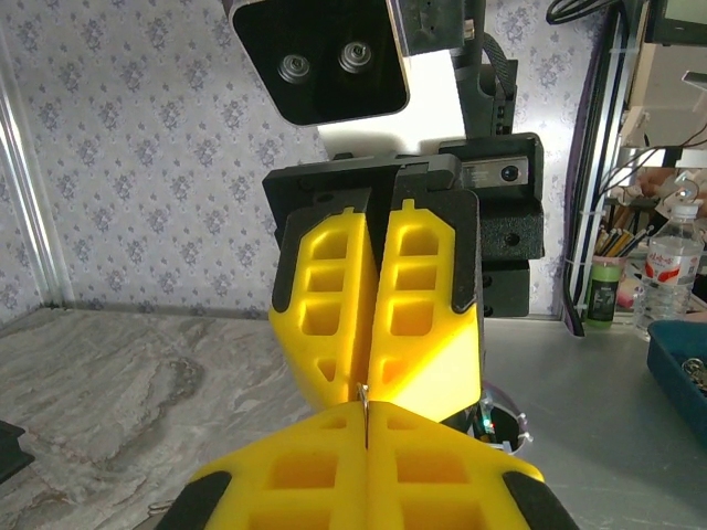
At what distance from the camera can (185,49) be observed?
2.361ft

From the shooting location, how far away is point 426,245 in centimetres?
12.4

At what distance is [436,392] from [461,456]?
0.124ft

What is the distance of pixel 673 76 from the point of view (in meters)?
0.61

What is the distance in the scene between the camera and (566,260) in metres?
0.75

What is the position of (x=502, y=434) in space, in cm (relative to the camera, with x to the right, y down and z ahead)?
(17.6, 20.7, 52.9)

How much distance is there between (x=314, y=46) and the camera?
11.5 cm

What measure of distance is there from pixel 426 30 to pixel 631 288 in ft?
2.73

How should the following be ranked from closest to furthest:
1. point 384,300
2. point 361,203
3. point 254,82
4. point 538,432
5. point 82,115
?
1. point 384,300
2. point 361,203
3. point 538,432
4. point 254,82
5. point 82,115

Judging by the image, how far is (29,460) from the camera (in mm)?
479

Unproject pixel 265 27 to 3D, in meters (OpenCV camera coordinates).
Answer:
(-0.024, -0.061, 0.110)

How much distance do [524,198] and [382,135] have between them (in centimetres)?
5.5

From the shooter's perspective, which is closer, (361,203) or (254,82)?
(361,203)

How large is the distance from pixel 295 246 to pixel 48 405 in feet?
2.04

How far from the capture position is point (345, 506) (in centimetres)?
5.6

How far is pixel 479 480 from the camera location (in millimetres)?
61

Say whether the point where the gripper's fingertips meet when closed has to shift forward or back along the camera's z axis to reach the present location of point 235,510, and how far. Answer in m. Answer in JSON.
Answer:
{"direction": "back", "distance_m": 0.037}

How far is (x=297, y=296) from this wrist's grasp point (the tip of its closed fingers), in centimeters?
4.2

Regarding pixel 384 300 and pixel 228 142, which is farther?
pixel 228 142

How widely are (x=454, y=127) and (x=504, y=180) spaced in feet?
0.08

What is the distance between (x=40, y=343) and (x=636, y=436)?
0.89 m

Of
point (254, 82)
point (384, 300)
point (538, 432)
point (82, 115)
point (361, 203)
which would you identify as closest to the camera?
point (384, 300)

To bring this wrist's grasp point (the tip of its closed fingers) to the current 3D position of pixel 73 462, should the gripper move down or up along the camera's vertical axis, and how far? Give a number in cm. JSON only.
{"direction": "down", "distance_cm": 18.6}

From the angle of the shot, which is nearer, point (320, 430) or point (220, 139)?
point (320, 430)

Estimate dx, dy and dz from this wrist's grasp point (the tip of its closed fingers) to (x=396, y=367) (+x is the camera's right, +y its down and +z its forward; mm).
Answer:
(7, -11, 10)

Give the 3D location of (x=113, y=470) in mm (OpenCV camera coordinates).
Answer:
(-269, 225, 470)

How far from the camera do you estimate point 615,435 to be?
0.52 metres
